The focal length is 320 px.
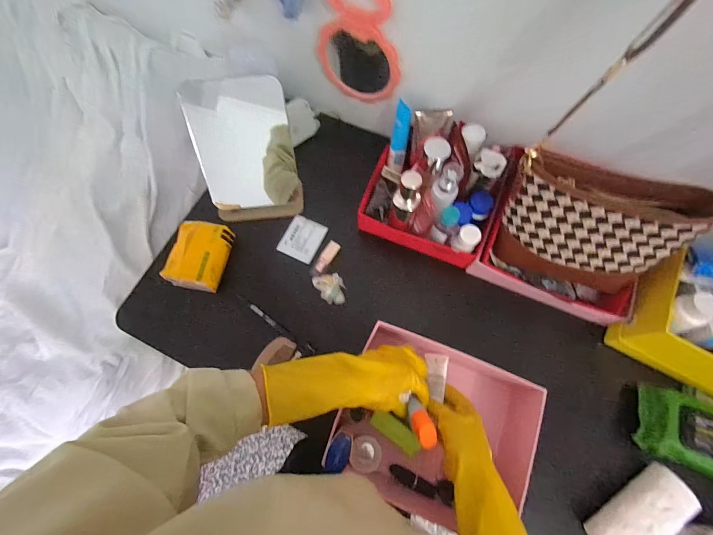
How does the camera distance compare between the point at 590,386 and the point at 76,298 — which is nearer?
the point at 590,386

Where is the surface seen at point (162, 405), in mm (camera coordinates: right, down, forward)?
(-179, 127, 296)

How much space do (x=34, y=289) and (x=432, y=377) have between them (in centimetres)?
93.2

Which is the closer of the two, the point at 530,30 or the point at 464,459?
the point at 464,459

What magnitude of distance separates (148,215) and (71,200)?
175 millimetres

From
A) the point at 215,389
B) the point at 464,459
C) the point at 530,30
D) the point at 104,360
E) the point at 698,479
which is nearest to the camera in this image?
the point at 215,389

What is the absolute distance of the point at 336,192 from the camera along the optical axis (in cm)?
79.4

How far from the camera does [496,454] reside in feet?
1.636

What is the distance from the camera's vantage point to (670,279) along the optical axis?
48.1 cm

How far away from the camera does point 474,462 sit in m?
0.375

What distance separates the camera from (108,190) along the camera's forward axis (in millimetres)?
723

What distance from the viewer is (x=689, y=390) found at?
0.525 meters

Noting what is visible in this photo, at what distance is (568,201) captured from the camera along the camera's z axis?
1.419 ft

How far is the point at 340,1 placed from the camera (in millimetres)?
494

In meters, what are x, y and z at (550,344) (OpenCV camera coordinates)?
(0.374, 0.147, 0.619)

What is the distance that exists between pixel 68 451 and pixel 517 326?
70.5 cm

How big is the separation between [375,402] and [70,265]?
780 mm

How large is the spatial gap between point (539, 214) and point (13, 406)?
1055mm

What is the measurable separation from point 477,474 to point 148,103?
2.992ft

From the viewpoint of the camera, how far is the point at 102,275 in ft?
2.339

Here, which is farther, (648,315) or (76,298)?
(76,298)

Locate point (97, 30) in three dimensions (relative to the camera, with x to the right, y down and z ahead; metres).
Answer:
(-0.567, -0.520, 0.705)

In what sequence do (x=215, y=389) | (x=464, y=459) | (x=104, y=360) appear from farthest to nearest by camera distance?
(x=104, y=360)
(x=464, y=459)
(x=215, y=389)
